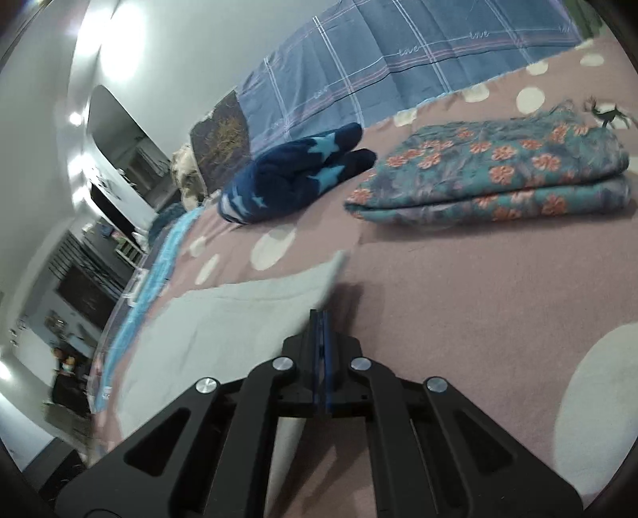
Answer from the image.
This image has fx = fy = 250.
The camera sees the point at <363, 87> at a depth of 65.7 cm.
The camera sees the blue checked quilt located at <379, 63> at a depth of 59.5 cm.
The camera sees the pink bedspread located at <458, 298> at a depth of 11.2 cm.
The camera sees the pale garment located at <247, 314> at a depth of 21.8 cm.
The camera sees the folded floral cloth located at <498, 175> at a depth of 11.0 cm.
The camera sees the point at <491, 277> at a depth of 10.4 cm.
